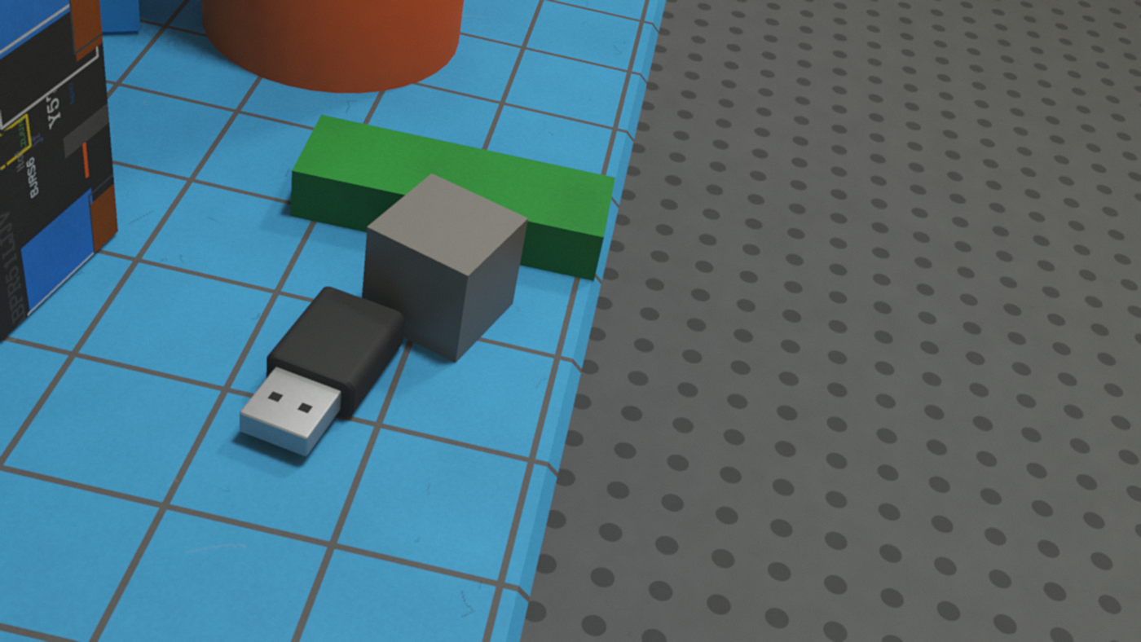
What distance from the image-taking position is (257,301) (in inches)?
9.38

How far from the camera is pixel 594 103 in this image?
12.04 inches

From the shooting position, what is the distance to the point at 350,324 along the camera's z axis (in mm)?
225

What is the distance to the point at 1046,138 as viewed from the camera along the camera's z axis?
2012 mm

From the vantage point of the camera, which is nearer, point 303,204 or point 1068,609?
point 303,204

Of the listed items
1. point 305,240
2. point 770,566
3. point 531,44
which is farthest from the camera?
point 770,566

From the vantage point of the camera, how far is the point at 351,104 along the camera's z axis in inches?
11.40

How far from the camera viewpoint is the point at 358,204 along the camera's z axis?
25.3cm

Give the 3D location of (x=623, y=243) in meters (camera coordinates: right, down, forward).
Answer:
(0.065, -0.097, 1.648)

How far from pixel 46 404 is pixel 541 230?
9.3 cm

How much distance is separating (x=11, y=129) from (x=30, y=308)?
0.118ft

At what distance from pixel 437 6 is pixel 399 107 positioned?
2.4 cm

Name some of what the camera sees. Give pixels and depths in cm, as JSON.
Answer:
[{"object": "plug", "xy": [322, 369], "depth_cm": 21.6}]

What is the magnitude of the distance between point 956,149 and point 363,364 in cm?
184.7

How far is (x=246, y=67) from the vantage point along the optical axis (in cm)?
29.2

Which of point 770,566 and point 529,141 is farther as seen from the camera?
point 770,566

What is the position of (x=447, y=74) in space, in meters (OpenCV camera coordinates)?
(-0.028, -0.057, 0.305)

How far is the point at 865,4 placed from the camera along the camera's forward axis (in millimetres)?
2254
